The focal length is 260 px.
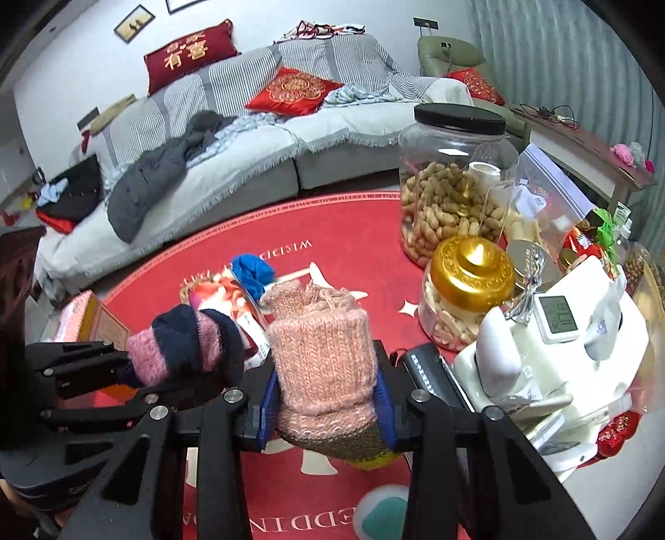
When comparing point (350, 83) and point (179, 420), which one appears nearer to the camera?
point (179, 420)

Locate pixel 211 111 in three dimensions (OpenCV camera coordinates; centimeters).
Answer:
(-64.4, -96.9, 108.9)

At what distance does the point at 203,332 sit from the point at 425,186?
28.2 cm

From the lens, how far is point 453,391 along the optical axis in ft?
0.479

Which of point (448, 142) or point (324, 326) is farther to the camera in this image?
point (448, 142)

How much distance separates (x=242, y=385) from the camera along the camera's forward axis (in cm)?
8.5

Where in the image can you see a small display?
[557,316]

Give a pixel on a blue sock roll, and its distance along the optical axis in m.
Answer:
(252, 272), 0.352 m

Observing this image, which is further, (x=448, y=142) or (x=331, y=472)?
(x=448, y=142)

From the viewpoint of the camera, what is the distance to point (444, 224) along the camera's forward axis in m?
0.274

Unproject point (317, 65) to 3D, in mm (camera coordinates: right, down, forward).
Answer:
(-53, -1342, 1141)

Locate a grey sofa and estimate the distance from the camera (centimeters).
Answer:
(249, 137), 96.8 centimeters

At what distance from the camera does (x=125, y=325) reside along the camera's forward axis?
0.263 meters

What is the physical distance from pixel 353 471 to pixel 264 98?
4.854ft

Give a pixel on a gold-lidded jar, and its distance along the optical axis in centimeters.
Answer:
(466,287), 19.7 centimeters

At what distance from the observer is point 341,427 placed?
8.2cm

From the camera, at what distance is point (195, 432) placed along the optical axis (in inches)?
2.52

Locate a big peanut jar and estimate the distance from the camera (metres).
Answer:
[449,187], 0.251 metres

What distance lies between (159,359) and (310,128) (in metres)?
1.104

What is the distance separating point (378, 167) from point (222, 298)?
114.4cm

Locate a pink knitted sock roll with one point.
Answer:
(324, 357)

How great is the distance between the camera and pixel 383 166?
1.155 m

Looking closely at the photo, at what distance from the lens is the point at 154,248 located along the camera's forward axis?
1102 millimetres
